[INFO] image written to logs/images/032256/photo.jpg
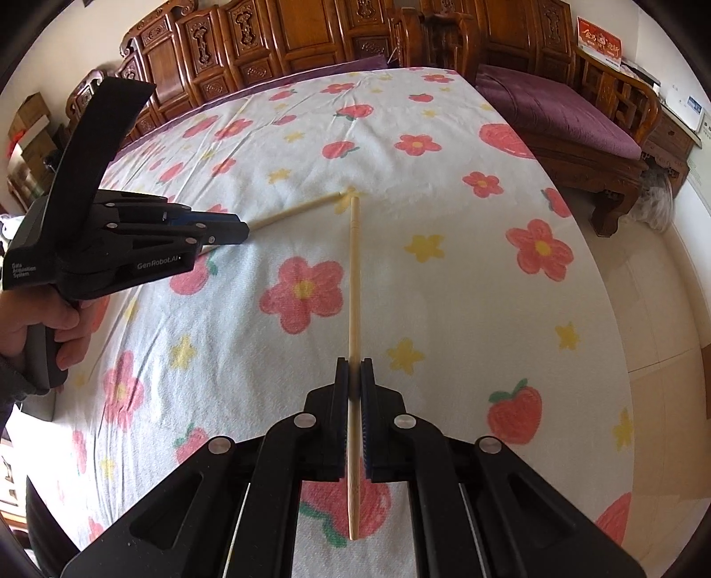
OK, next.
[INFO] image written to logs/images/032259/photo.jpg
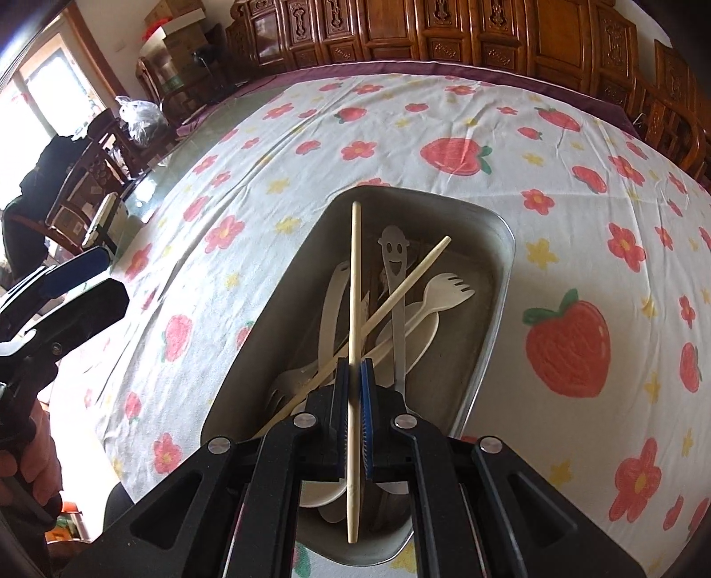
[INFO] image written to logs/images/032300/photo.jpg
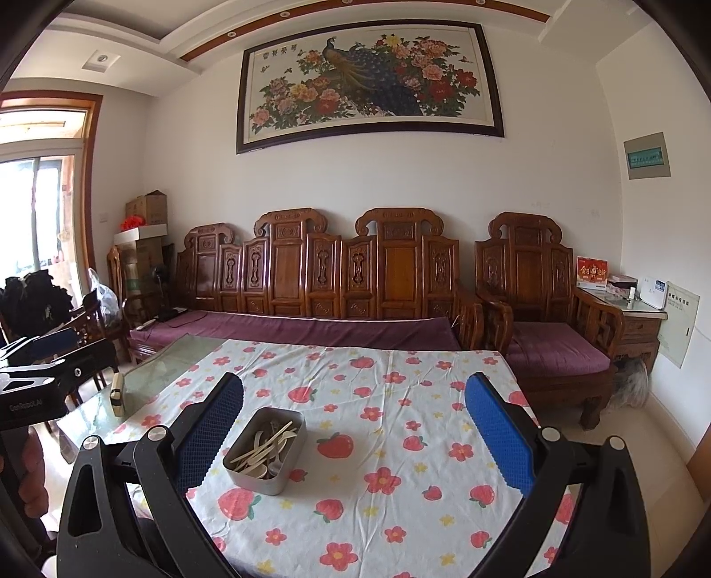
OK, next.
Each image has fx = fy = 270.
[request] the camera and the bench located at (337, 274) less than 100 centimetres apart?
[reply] Nope.
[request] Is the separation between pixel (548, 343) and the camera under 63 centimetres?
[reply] Nope.
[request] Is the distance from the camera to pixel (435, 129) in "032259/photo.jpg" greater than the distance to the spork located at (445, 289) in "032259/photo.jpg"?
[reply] Yep.
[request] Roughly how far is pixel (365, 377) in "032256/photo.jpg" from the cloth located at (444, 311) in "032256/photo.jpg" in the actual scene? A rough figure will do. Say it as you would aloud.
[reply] Seven centimetres.
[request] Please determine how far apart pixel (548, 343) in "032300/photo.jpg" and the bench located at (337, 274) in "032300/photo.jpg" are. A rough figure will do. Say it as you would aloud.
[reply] One hundred twenty-five centimetres.
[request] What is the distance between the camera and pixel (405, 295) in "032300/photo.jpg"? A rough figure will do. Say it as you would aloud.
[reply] One hundred fifty-eight centimetres.
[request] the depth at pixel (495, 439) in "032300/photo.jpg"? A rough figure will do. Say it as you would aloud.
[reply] Eight centimetres.
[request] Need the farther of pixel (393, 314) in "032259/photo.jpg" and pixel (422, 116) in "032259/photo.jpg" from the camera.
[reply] Pixel (422, 116) in "032259/photo.jpg".
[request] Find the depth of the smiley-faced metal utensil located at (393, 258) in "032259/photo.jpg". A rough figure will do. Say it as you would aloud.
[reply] Seventeen centimetres.
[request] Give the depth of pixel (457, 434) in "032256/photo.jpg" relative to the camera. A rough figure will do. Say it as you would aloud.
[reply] Twelve centimetres.
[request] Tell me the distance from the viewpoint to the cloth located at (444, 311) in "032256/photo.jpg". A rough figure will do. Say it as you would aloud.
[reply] Fifteen centimetres.
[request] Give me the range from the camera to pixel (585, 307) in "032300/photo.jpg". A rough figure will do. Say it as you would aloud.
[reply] One hundred seventeen centimetres.
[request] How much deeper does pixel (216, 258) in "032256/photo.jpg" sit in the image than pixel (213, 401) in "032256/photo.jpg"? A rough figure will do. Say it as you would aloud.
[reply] Five centimetres.
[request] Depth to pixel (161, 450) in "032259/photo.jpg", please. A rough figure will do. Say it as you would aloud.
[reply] Eighteen centimetres.
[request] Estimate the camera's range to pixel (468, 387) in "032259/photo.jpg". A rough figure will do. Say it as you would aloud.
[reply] Fifteen centimetres.
